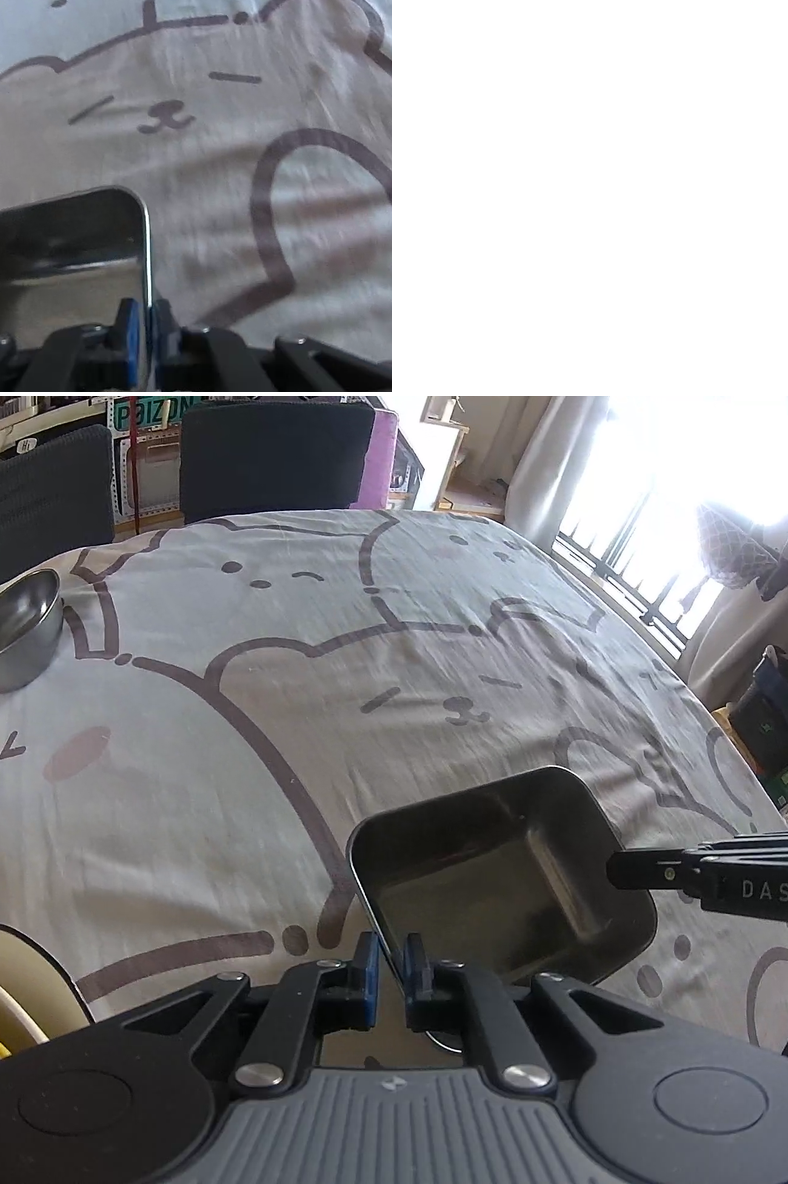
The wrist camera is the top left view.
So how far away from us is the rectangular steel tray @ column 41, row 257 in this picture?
The camera is 20.4 cm from the rectangular steel tray @ column 41, row 257.
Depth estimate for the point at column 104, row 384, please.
Approximately 8.9 cm.
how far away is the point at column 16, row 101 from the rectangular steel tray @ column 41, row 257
Straight line: 17.6 cm.
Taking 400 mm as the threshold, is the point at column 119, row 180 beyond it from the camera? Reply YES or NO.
NO
